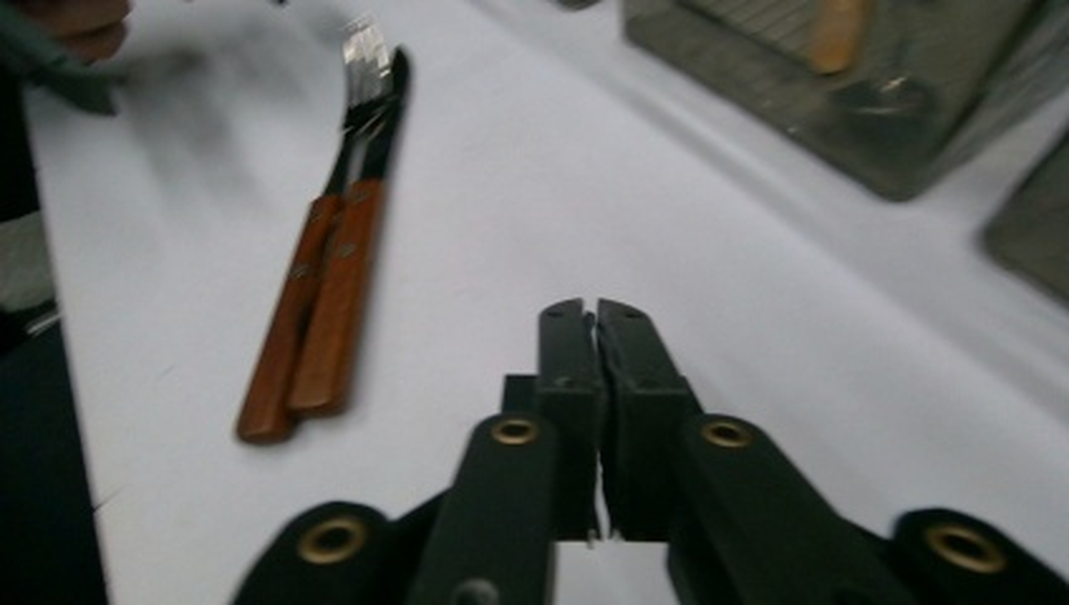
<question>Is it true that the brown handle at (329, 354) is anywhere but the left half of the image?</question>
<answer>no</answer>
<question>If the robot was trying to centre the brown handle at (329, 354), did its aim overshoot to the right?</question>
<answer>yes</answer>
